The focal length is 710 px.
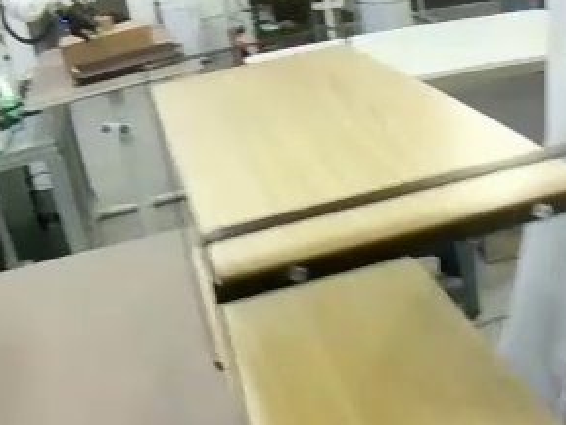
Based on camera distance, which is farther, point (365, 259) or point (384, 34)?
point (384, 34)

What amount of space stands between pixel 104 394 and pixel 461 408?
1.557 feet

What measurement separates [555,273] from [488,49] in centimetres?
145.6

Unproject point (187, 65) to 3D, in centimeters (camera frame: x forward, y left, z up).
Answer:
(226.3, 30.6, 48.4)

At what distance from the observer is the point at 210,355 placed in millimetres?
836

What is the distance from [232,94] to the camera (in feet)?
1.907

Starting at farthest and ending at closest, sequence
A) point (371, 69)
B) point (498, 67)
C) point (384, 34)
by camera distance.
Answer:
1. point (384, 34)
2. point (498, 67)
3. point (371, 69)

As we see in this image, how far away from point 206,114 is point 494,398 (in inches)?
11.79

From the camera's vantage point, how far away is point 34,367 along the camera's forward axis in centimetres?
86.1

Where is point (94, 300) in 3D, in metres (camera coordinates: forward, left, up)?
(1.000, 0.274, -0.129)

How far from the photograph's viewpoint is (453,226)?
32.8 centimetres

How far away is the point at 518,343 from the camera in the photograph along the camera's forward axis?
0.795 meters

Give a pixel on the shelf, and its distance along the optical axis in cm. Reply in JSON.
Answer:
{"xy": [380, 243], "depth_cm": 32.4}

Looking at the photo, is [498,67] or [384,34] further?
[384,34]

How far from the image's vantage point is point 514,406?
18.06 inches

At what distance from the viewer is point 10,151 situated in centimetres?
224.0

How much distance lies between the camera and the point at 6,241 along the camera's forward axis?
94.86 inches

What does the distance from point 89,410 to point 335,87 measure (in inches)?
18.50
